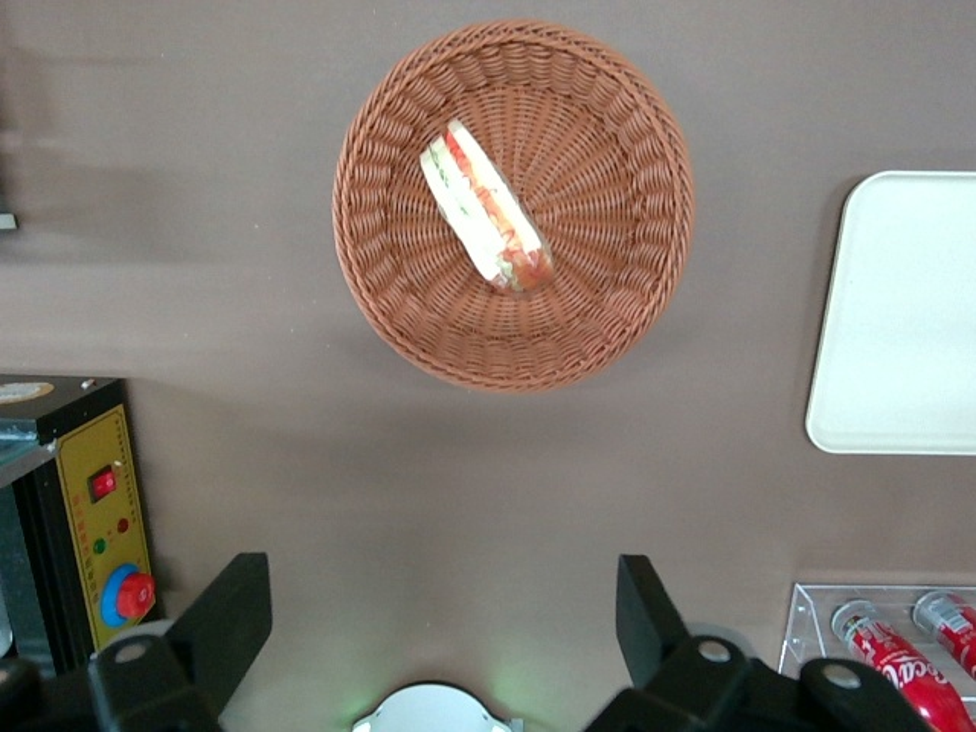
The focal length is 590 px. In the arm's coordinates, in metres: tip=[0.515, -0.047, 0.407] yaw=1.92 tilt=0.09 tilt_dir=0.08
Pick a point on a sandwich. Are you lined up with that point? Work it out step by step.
Sandwich: pixel (485, 209)
Where the gripper would land: (486, 320)
Gap right in the picture ≈ 0.004 m
Gap up in the picture ≈ 0.098 m
Picture right, in the arm's axes = (cos(yaw), sin(yaw)) = (cos(1.92), sin(1.92)) = (-0.342, 0.940)
Picture up, in the arm's axes = (-sin(yaw), cos(yaw)) = (-0.940, -0.342)
Move = gap right × picture right + gap up × picture up = 0.004 × (-0.342, 0.940) + 0.098 × (-0.940, -0.342) = (-0.093, -0.030) m
Target = tip + move = (0.515, -0.047) + (-0.093, -0.030) = (0.422, -0.077) m
Distance to move = √((-0.093)² + (-0.030)²) = 0.098 m
Lined up (within 0.02 m)? 0.098 ≥ 0.02, so no
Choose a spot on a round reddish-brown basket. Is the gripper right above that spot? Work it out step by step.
Round reddish-brown basket: pixel (610, 305)
Where the gripper would land: (486, 320)
Gap right in the picture ≈ 0.112 m
Gap up in the picture ≈ 0.015 m
Picture right, in the arm's axes = (cos(yaw), sin(yaw)) = (cos(1.92), sin(1.92)) = (-0.342, 0.940)
Picture up, in the arm's axes = (-sin(yaw), cos(yaw)) = (-0.940, -0.342)
Move = gap right × picture right + gap up × picture up = 0.112 × (-0.342, 0.940) + 0.015 × (-0.940, -0.342) = (-0.052, 0.100) m
Target = tip + move = (0.515, -0.047) + (-0.052, 0.100) = (0.463, 0.053) m
Distance to move = √((-0.052)² + 0.100²) = 0.113 m
Lined up (within 0.02 m)? 0.113 ≥ 0.02, so no
